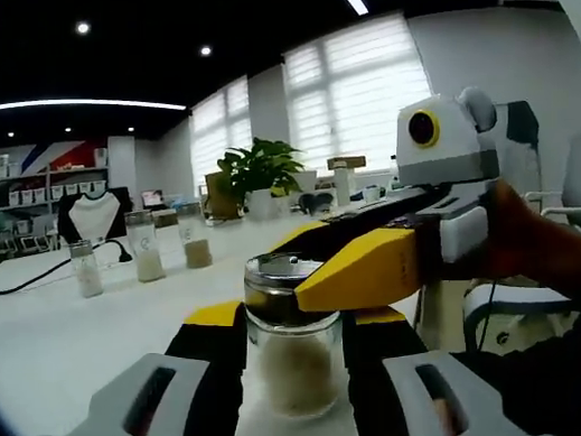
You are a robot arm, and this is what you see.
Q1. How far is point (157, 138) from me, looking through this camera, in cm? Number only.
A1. 475.8

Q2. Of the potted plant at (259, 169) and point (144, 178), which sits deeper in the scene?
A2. point (144, 178)

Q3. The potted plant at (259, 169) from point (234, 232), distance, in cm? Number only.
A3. 32.8

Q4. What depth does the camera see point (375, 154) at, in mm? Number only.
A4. 2209

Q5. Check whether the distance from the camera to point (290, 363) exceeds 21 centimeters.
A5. no

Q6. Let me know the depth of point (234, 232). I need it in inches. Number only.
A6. 30.0

